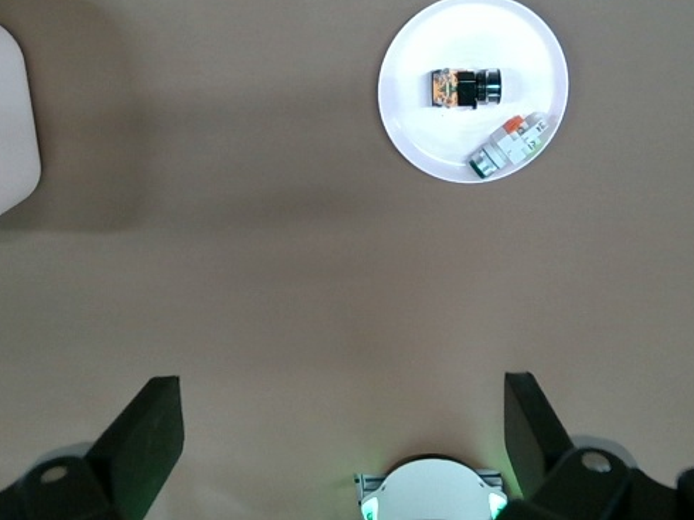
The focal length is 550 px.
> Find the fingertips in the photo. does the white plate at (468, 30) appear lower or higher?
higher
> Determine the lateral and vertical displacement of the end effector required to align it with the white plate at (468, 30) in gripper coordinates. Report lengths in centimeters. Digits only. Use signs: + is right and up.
[10.1, 16.5]
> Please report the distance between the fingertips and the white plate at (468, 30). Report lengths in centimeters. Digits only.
43.0
